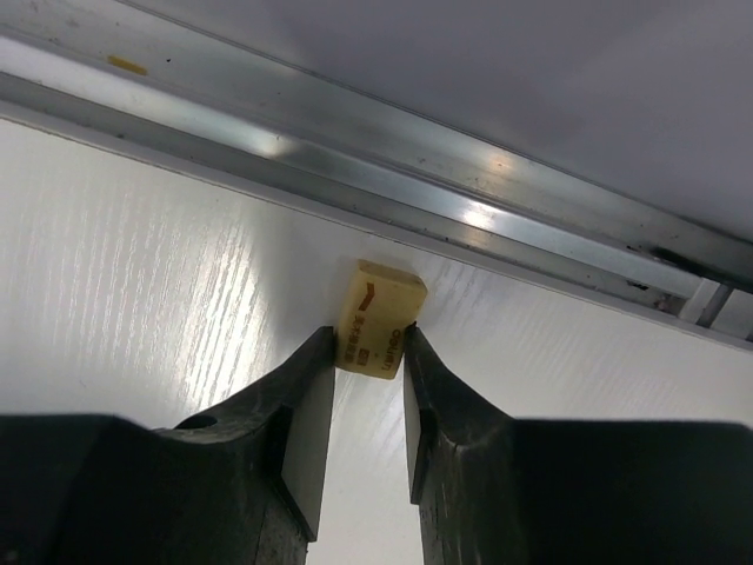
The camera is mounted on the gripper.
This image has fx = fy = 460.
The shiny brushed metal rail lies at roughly 172 millimeters from the camera.
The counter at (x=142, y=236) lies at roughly 129 millimeters from the camera.
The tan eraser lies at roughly 137 millimeters from the camera.
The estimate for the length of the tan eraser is 34 millimeters.
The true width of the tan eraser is 20 millimeters.
